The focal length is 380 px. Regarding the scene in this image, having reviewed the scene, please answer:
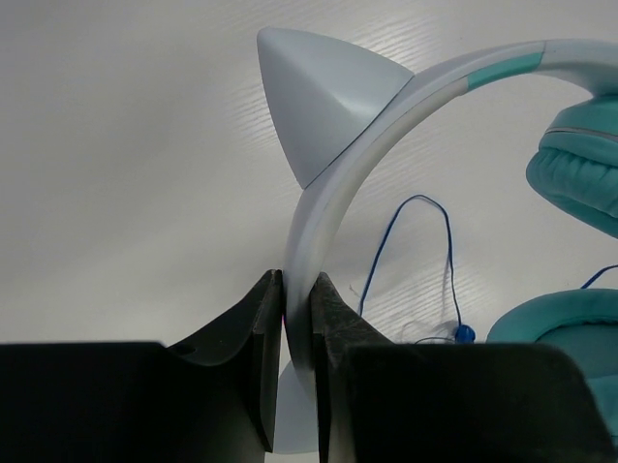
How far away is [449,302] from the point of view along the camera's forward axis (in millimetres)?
347

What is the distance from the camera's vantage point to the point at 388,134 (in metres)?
0.11

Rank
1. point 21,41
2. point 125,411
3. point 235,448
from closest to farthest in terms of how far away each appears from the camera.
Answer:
point 125,411, point 235,448, point 21,41

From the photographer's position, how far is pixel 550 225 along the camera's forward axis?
35.7 cm

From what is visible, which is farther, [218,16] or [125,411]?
[218,16]

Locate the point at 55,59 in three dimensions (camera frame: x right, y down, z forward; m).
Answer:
(-0.200, -0.136, 0.300)

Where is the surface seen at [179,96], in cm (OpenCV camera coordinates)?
(-10.6, -11.1, 31.2)

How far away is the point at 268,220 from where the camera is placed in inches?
12.77

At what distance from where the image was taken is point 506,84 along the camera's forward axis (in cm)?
34.6

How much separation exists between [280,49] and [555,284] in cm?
35.9

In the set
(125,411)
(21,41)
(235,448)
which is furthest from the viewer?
(21,41)

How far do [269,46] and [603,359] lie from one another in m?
0.18

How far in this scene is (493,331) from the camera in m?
0.19

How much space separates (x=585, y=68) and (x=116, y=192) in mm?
310

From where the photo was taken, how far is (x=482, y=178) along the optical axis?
1.137 ft

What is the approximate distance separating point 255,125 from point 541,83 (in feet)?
0.88

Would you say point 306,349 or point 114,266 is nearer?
point 306,349

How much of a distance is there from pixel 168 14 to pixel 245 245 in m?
0.20

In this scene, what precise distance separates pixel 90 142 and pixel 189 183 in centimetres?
8.4

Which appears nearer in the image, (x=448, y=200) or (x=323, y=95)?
(x=323, y=95)

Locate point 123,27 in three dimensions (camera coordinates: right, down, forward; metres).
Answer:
(-0.149, -0.164, 0.305)

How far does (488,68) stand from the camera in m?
0.11

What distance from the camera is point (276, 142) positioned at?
1.059ft
